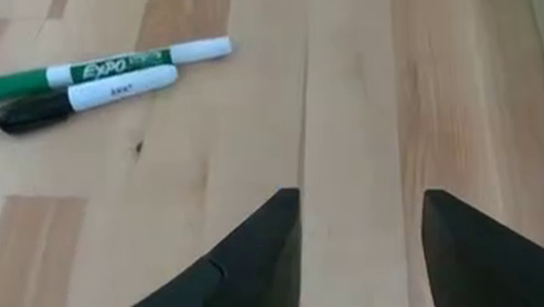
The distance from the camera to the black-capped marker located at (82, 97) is 0.26 m.
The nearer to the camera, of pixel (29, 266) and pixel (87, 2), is pixel (29, 266).
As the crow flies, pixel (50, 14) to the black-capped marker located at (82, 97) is 0.07 m.
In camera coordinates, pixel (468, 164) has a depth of 0.24 m.
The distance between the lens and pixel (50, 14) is 0.29 m.
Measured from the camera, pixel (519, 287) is 0.07 m away.
